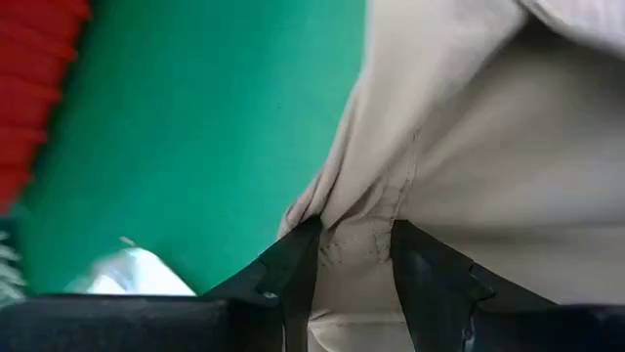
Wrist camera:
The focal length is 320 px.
Tell me how far it is between the cloth at (356, 230) and the surface at (254, 149). Give it in m.

approx. 0.118 m

Give the depth of the surface at (21, 286) relative to the camera. Give it in m.

approx. 0.247 m

Is the camera more than 0.04 m away from the cloth at (356, 230)? Write 1 for yes and 0 for no.

1

farther from camera: the surface at (57, 107) or the surface at (409, 308)?

the surface at (57, 107)

depth from camera for the surface at (254, 93)
Give it in m.

approx. 0.201 m

